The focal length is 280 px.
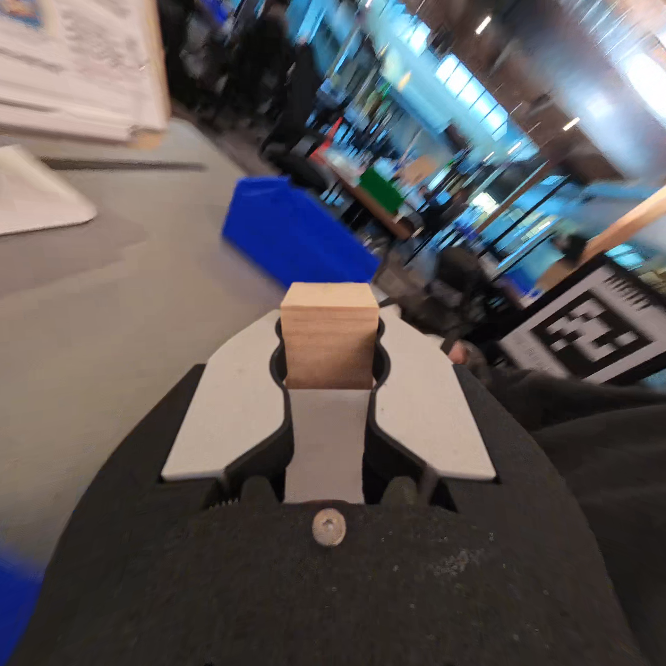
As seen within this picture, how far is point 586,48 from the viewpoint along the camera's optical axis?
2.70 m

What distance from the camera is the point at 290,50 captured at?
8.927 ft

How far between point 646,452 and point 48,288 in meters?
0.65

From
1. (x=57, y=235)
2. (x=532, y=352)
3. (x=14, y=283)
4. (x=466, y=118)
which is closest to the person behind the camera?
(x=14, y=283)

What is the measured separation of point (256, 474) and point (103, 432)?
0.24 metres

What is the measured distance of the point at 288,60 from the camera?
283.9cm

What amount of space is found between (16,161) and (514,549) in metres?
0.56

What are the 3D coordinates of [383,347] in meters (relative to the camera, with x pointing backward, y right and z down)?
(-0.100, 0.018, 0.005)

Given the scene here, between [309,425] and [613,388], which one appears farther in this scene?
[613,388]

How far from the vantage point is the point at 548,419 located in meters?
0.43

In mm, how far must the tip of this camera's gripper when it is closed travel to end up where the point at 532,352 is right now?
746

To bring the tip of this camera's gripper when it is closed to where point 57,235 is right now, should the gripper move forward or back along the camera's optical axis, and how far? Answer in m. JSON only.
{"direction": "forward", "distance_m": 0.171}

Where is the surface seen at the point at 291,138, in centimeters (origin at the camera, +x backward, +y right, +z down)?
(-193.5, -28.7, -134.4)

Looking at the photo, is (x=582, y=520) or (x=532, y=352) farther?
(x=532, y=352)

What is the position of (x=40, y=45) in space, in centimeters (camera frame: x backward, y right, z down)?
(-21.8, -22.8, -22.5)

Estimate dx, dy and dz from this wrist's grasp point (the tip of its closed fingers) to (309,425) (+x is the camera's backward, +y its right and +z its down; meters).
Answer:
(-0.218, -0.029, 0.129)

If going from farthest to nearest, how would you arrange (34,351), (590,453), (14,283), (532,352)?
(532,352)
(590,453)
(14,283)
(34,351)

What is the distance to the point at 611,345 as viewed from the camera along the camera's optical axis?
584 millimetres

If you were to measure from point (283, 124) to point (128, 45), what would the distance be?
77.40 inches

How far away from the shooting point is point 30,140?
37.7cm

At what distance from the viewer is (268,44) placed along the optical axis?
104.80 inches

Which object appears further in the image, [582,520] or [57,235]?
[57,235]

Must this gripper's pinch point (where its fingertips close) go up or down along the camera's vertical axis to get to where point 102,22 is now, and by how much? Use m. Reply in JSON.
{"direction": "up", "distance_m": 0.273}

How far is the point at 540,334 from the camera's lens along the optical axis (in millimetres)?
685

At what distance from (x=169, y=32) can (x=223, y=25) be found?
0.66 meters

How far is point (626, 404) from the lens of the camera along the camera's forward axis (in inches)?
15.13

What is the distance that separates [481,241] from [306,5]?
14.982 feet
